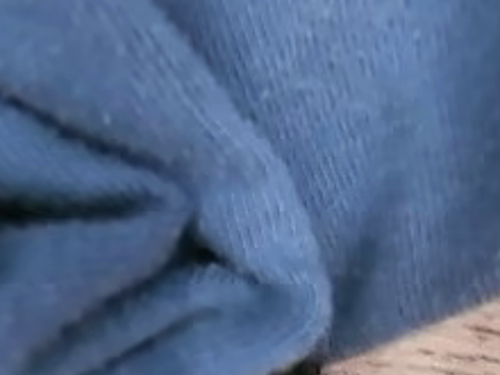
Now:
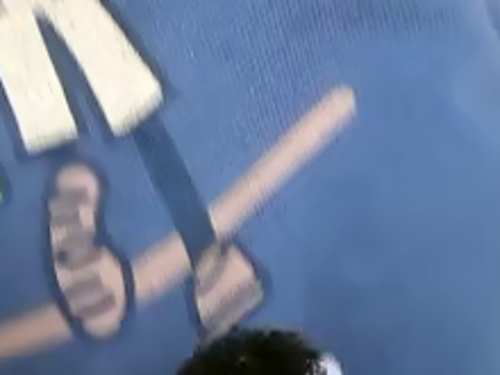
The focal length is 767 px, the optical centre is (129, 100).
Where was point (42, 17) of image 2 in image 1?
out of view
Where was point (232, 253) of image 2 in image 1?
out of view
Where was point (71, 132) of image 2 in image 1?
out of view
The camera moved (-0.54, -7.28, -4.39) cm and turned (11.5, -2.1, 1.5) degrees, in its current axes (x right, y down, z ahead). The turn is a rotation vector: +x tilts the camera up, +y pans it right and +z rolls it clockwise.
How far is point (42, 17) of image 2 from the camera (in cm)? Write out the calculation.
Match in image 1: out of view, so can't triangulate
Depth ≈ 13.8 cm
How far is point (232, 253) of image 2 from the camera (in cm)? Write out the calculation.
Match in image 1: out of view, so can't triangulate
Depth ≈ 13.2 cm
